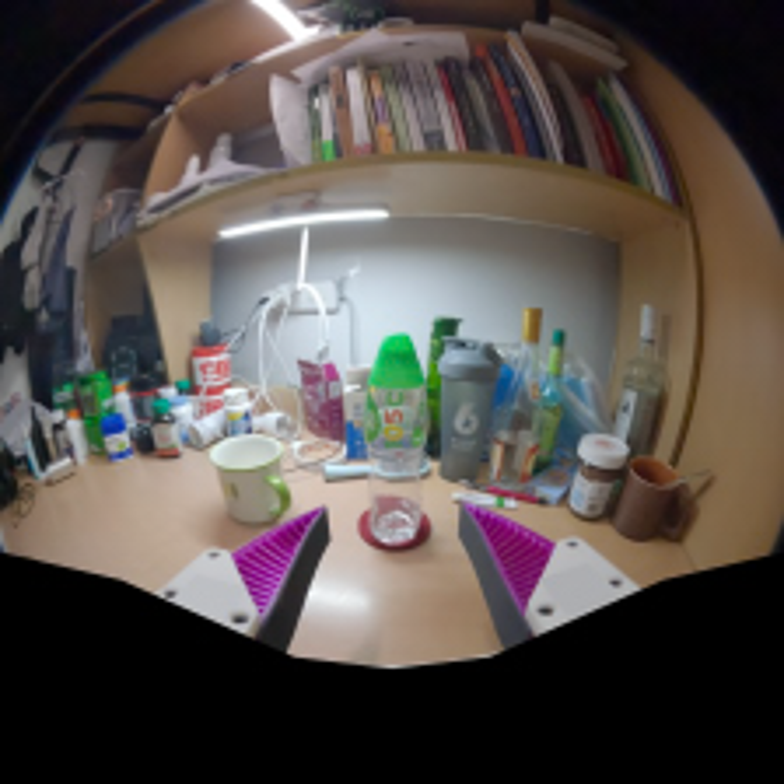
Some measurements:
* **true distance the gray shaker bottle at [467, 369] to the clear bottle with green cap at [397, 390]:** 164 mm.
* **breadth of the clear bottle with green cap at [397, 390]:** 57 mm.
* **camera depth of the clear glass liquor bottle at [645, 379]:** 350 mm.
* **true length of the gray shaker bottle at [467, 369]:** 215 mm.
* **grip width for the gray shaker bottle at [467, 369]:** 66 mm.
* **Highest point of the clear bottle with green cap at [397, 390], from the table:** 226 mm.
